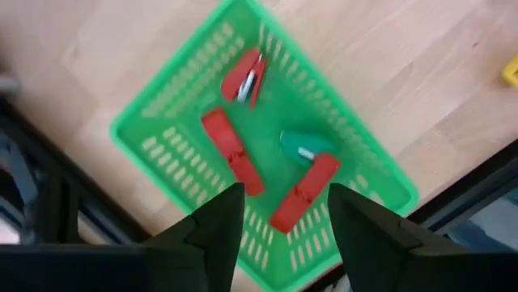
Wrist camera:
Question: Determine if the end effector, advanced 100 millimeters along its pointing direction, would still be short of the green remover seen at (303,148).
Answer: No.

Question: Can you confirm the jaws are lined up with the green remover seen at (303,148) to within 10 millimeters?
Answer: No.

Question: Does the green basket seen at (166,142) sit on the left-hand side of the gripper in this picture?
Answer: Yes.

